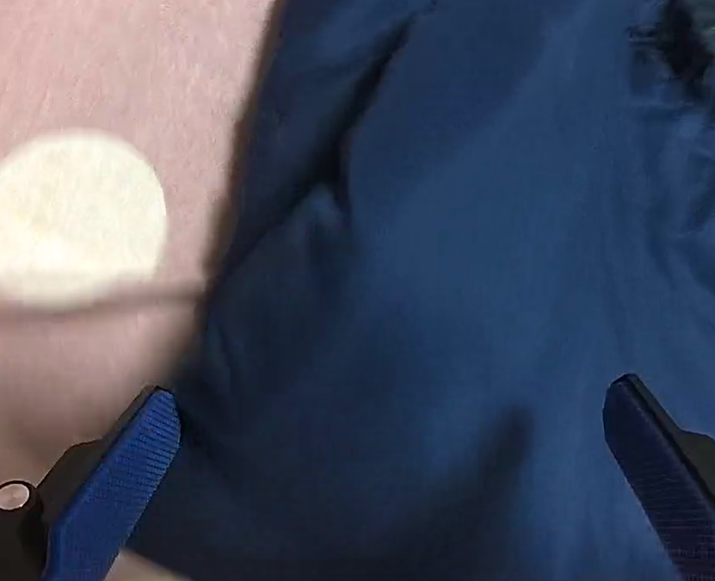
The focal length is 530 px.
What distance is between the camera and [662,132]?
0.640 feet

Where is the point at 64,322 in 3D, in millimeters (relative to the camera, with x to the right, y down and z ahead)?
(-108, 15, 174)

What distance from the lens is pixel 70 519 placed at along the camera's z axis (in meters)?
0.070

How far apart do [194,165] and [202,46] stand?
2.02 inches

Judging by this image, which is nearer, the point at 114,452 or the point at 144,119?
the point at 114,452

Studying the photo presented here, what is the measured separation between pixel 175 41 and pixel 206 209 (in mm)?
72

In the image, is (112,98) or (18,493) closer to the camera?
(18,493)

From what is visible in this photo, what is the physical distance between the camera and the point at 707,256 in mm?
200

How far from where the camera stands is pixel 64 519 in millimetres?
69

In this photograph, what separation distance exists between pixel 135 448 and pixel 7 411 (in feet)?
0.361

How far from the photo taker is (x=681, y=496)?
76mm

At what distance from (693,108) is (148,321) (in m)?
0.254

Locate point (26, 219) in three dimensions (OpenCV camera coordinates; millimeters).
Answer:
(-124, -22, 167)

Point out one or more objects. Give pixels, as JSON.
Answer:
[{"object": "folded navy garment", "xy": [525, 211]}]

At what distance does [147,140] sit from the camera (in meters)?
0.186

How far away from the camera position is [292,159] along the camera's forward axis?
6.38 inches

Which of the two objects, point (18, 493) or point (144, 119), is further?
point (144, 119)

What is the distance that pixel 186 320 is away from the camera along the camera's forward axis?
0.193 m
